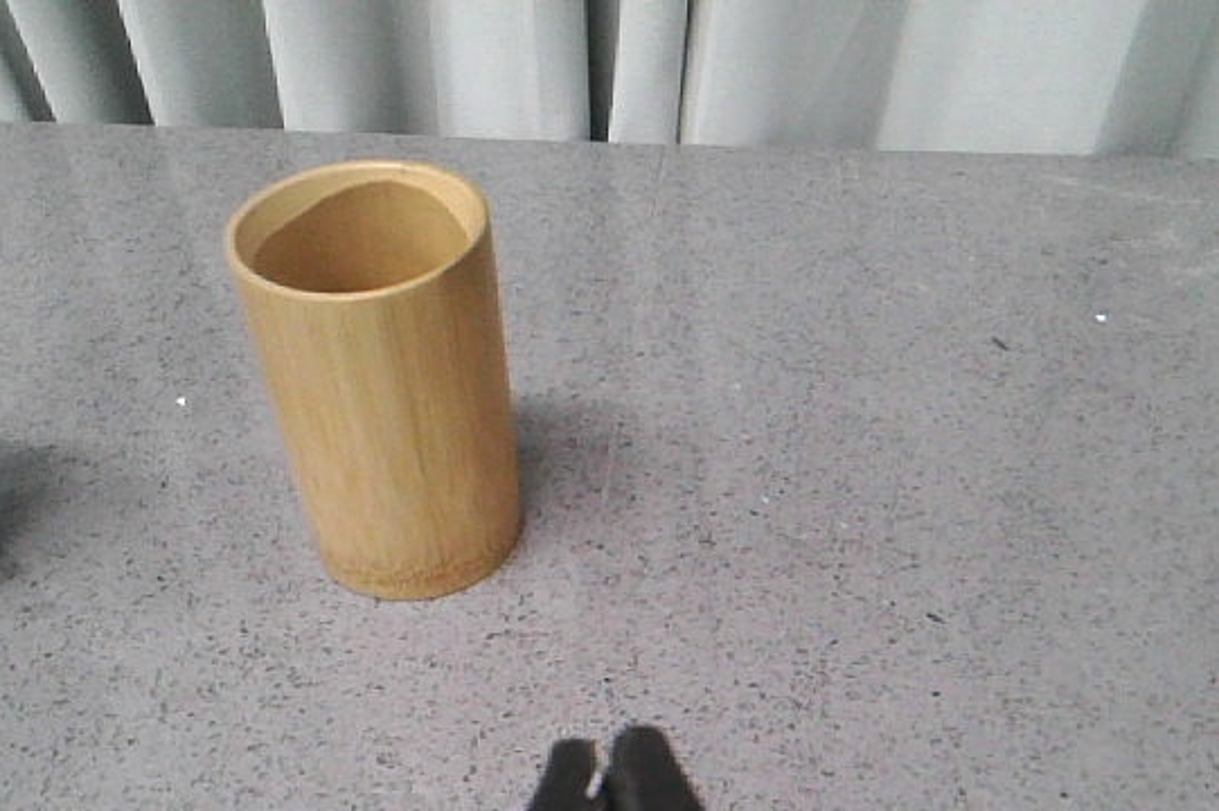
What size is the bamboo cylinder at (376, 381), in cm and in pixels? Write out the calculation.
Physical size ≈ 14.6 cm
Edge pixels: (348, 162), (405, 598)
Size in the image = √((405 − 348)² + (598 − 162)²) = 440 px
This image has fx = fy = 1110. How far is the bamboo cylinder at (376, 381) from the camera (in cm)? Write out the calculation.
Distance from the camera = focal length × physical size / size in the image = 1110 × 14.6 / 440 = 36.8 cm
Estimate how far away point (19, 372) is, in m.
0.494
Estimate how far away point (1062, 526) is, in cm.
41.6
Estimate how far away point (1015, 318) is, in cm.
51.2
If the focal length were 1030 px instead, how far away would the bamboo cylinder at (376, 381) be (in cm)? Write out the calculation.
Distance from the camera = focal length × physical size / size in the image = 1030 × 14.6 / 440 = 34.2 cm
